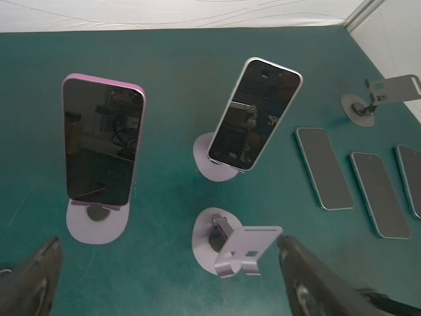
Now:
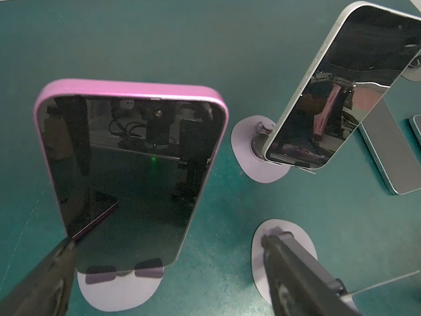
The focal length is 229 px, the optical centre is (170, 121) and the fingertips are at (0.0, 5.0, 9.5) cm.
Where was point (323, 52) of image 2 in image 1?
[236, 85]
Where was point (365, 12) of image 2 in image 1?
[257, 64]
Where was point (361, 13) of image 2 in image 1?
[255, 64]
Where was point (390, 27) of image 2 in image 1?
[273, 74]
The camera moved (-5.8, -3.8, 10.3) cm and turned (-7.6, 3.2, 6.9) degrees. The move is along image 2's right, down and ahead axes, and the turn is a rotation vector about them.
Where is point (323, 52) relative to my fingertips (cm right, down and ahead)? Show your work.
In image 1: (236, 85)
Lens distortion: small
With the camera's turn undone = (236, 85) rotated by (7.6, -3.2, -6.9) degrees = (218, 47)
Disparity in x = 218 − 323 = -105 px
Pixels from centre = 218 − 170 = 48 px
Depth = (focal length × move right − pixels from centre × move ahead) / disparity = (229 × (-5.8) − 48 × 10.3) / (-105) = (-1328.2 − 494.4) / (-105) = -1822.6 / (-105) = 17.4 cm
Right of the camera ≈ 11.7 cm
Down from the camera ≈ -4.9 cm
From the fingertips = (right, down, depth) − fingertips = (11.7, -4.9, 17.4) − (0.0, 5.0, 9.5) = (11.7, -9.9, 7.9) cm
Between the fingers? no
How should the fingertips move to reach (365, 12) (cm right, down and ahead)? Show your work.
In image 1: (257, 64)
Lens distortion: small
With the camera's turn undone = (257, 64) rotated by (7.6, -3.2, -6.9) degrees = (237, 22)
Disparity in x = 237 − 365 = -128 px
Pixels from centre = 237 − 170 = 67 px
Depth = (focal length × move right − pixels from centre × move ahead) / disparity = (229 × (-5.8) − 67 × 10.3) / (-128) = (-1328.2 − 690.1) / (-128) = -2018.3 / (-128) = 15.8 cm
Right of the camera ≈ 13.5 cm
Down from the camera ≈ -7.0 cm
From the fingertips = (right, down, depth) − fingertips = (13.5, -7.0, 15.8) − (0.0, 5.0, 9.5) = (13.5, -12.0, 6.3) cm
Between the fingers? no
